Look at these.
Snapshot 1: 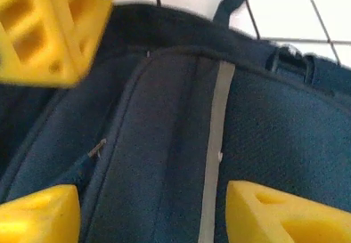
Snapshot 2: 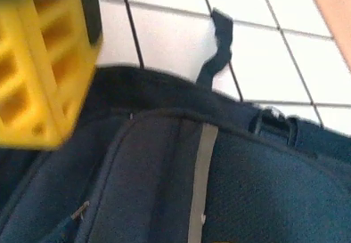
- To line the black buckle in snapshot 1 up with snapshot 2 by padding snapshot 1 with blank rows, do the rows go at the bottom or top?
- top
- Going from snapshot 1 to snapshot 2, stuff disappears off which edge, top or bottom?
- bottom
